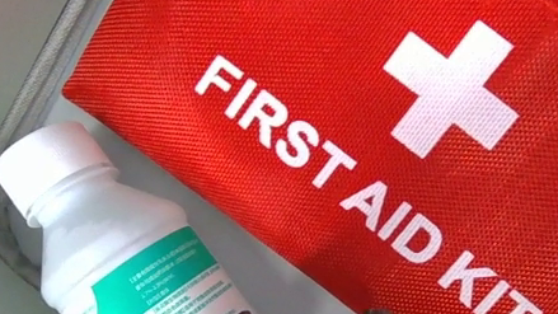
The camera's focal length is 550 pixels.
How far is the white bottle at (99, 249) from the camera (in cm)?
14.7
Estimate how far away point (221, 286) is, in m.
0.147
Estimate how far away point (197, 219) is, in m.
0.181
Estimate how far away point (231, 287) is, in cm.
15.2
